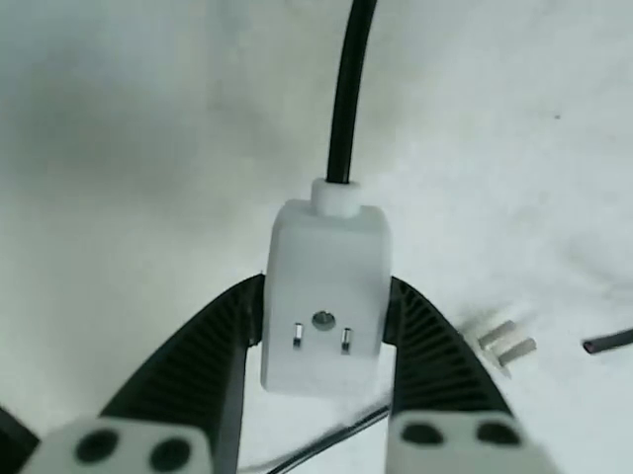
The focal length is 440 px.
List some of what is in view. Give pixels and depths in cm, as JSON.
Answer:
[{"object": "white connector block", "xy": [322, 297], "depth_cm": 11.8}, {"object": "loose plug", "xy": [506, 342], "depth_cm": 19.0}]

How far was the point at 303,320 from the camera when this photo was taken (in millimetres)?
119

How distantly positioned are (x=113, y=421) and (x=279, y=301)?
1.97 inches

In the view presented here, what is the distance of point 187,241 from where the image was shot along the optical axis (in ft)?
0.578

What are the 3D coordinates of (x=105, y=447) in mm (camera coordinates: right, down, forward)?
(-35, 34, 72)

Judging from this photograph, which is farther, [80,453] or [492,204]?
[492,204]

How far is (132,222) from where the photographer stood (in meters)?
0.173

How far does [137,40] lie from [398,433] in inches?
5.60

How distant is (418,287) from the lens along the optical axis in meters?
0.182

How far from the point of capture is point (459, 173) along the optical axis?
0.163m

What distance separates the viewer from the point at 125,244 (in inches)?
6.99

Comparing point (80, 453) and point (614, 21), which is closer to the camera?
point (80, 453)

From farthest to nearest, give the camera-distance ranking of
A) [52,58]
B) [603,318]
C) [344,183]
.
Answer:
1. [603,318]
2. [52,58]
3. [344,183]

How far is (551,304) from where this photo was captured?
183mm

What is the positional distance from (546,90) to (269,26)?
0.311 feet

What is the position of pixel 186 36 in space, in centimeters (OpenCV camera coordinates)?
(-4.6, -6.6, 14.7)

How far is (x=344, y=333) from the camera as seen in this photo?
12.0 cm

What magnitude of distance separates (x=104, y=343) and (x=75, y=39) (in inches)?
4.89
